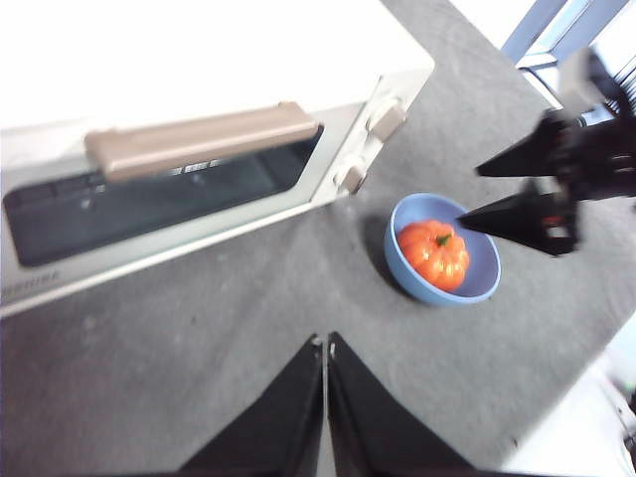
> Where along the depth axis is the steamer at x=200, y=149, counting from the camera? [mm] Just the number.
251
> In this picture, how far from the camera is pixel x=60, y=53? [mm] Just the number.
233
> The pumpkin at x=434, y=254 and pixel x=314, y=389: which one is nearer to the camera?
pixel x=314, y=389
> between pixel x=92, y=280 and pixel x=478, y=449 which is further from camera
pixel x=478, y=449
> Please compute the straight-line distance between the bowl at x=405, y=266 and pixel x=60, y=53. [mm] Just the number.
331
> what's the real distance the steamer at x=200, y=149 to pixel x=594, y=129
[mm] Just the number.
283
